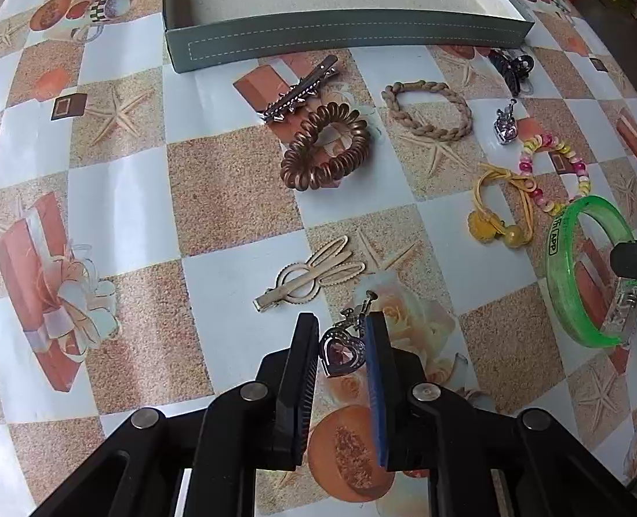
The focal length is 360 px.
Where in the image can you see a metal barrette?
(301, 95)

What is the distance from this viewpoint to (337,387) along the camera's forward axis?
16.1 cm

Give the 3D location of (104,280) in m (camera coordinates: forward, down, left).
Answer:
(0.156, 0.013, 0.107)

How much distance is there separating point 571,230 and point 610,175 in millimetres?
181

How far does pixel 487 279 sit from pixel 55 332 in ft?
0.765

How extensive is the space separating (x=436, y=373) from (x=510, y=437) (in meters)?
0.109

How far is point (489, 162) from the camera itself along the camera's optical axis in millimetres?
206

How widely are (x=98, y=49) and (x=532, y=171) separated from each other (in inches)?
12.69

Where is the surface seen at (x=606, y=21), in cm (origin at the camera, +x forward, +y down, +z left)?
(140.7, -157.3, -193.5)

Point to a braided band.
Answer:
[428, 107]

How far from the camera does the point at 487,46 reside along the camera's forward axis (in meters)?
0.239

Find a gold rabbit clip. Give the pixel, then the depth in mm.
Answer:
[309, 278], 169 mm

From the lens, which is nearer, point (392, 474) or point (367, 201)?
point (392, 474)

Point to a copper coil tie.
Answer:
(324, 146)

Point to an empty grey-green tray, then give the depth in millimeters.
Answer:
[338, 36], 202 millimeters

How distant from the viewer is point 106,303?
15.4 centimetres

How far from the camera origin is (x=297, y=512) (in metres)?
0.142

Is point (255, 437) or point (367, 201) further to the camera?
point (367, 201)

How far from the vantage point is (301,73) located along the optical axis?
20.5 centimetres

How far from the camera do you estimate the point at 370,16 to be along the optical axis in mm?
188

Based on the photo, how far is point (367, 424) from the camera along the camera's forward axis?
15.7 cm

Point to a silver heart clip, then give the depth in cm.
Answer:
(339, 347), 12.8 cm

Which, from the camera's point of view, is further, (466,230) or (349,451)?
(466,230)
